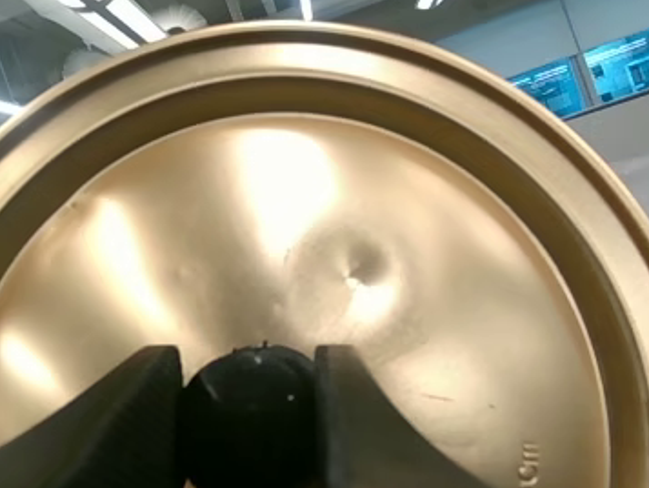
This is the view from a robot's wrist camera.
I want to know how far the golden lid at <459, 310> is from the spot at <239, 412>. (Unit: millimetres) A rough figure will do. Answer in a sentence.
It comes to 53 mm.
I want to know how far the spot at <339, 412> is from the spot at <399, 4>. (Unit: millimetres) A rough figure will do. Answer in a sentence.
It comes to 5752 mm.
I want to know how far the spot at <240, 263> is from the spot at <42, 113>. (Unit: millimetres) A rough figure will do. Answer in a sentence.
It comes to 56 mm.
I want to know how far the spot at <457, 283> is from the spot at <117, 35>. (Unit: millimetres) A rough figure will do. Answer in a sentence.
It comes to 3697 mm.
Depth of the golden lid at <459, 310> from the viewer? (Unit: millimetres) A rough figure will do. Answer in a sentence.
The golden lid at <459, 310> sits about 150 mm away.
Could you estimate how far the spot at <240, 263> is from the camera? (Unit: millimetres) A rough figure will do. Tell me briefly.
Approximately 154 mm.
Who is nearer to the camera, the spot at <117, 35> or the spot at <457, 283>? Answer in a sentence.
The closer one is the spot at <457, 283>.
